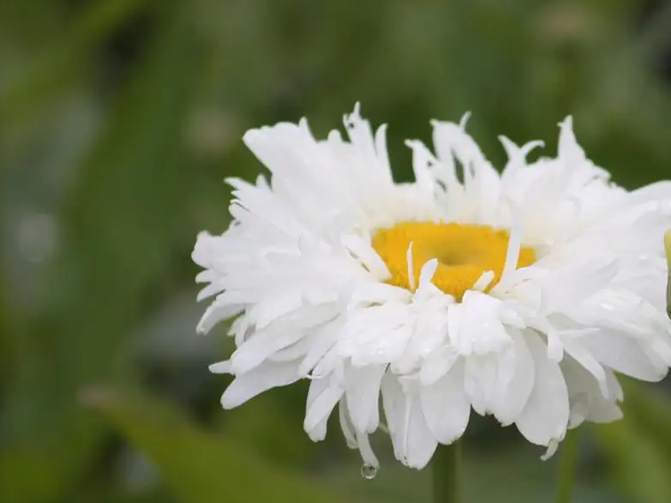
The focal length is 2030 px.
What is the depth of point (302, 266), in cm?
34.7
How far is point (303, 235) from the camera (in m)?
0.350
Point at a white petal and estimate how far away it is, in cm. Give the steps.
Position in the image: (544, 398)
Opposite edges: (536, 334), (545, 446)
Size in the image = √((545 - 536)² + (446 - 334)²) = 112 px
Physical size ≈ 1.8 cm
Depth = focal length · physical size / size in the image = 2030 · 1.8 / 112 = 32.6 cm
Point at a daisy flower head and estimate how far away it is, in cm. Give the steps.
Position in the image: (438, 284)
Opposite edges: (200, 272), (663, 298)
Size in the image = √((663 - 200)² + (298 - 272)²) = 464 px
Physical size ≈ 7.9 cm
Depth = focal length · physical size / size in the image = 2030 · 7.9 / 464 = 34.6 cm
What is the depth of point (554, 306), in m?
0.338
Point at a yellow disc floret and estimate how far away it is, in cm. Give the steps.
Position in the image: (449, 253)
Opposite edges: (374, 249), (536, 258)
Size in the image = √((536 - 374)² + (258 - 249)²) = 162 px
Physical size ≈ 2.9 cm
Depth = focal length · physical size / size in the image = 2030 · 2.9 / 162 = 36.3 cm
